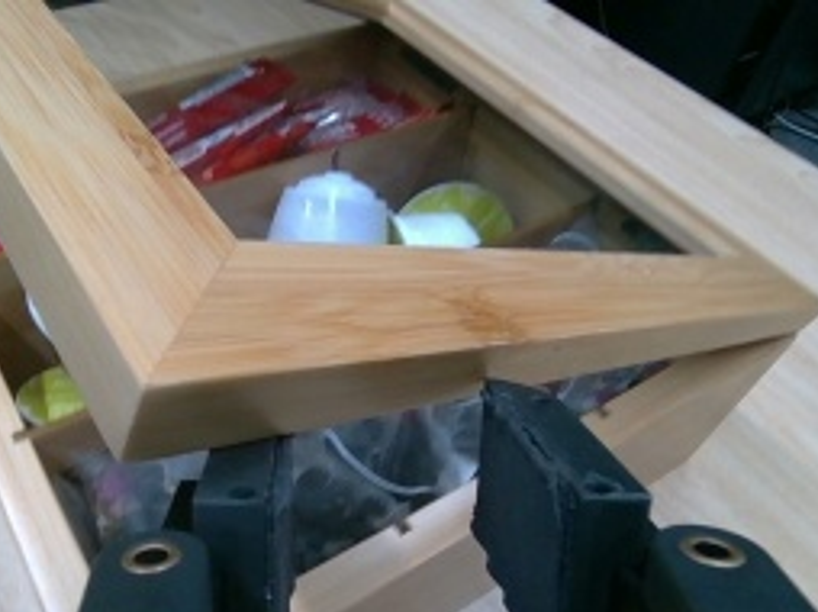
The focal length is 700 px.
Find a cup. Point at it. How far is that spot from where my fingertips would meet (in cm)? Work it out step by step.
Where the fingertips would meet: at (382, 427), depth ≈ 11.2 cm
Cup: at (330, 207), depth ≈ 24.0 cm
Ahead = object depth − fingertip depth = 24.0 − 11.2 = 12.8 cm
Right of the fingertips ≈ -0.8 cm
Down from the fingertips ≈ -6.8 cm
Straight-line distance = √(ahead² + right² + down²) = √(12.8² + (-0.8)² + (-6.8)²) = 14.5 cm
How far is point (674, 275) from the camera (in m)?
0.188
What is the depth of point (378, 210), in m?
0.245
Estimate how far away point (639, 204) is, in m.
0.247
